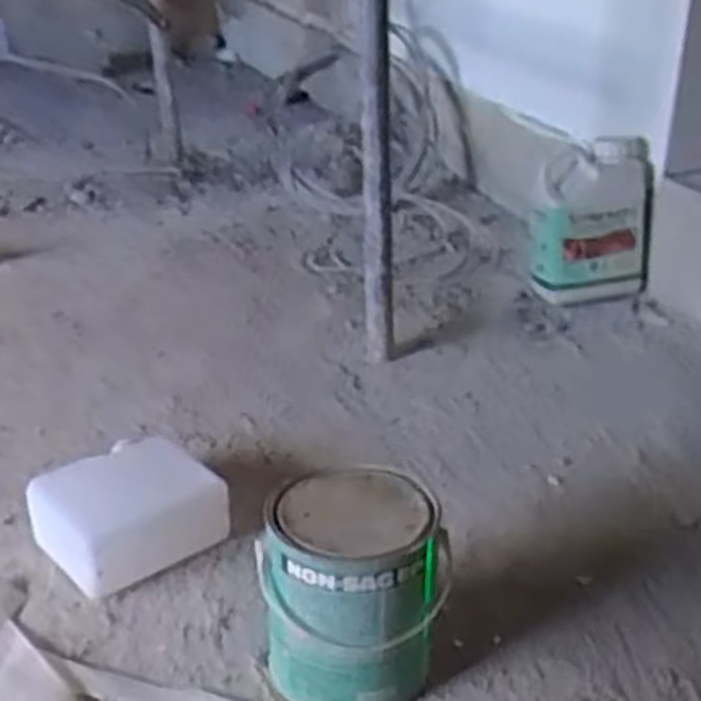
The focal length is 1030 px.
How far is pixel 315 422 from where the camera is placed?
148.7 cm

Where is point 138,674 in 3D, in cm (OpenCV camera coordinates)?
(-21.5, 32.8, 103.9)

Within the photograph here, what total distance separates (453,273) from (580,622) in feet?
3.497

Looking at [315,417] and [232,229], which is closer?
[315,417]

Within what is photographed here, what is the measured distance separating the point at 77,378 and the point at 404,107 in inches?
52.04

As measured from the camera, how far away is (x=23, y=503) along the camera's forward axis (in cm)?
126.0

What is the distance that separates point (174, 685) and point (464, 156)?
1.788m

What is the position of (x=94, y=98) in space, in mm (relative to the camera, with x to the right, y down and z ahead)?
(-651, -642, 2695)

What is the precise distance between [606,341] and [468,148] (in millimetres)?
879

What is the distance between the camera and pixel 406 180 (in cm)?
274.8

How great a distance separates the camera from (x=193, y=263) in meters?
2.045

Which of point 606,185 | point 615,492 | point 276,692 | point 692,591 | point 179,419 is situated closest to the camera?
point 276,692

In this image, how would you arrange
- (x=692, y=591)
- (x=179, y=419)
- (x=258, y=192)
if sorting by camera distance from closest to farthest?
(x=692, y=591)
(x=179, y=419)
(x=258, y=192)

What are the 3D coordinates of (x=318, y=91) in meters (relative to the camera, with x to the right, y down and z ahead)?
(-0.086, -0.716, 2.895)

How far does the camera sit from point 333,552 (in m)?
0.924

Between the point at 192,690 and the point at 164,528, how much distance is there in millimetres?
212

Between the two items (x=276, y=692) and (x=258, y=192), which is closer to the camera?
(x=276, y=692)

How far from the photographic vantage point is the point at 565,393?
1.592 meters

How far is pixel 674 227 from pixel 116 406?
1048mm

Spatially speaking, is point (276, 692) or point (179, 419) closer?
point (276, 692)

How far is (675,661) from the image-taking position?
1058 mm

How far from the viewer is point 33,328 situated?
1.756 meters

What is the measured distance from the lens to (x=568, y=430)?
1498mm
